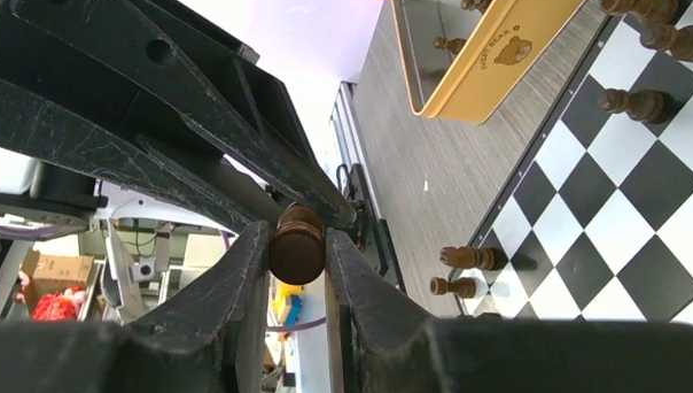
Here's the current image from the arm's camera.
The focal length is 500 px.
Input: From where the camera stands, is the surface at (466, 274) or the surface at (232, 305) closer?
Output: Pretty sure it's the surface at (232, 305).
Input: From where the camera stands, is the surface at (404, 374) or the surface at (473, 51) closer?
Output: Pretty sure it's the surface at (404, 374).
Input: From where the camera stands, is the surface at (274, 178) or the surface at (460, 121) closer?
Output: Pretty sure it's the surface at (274, 178).
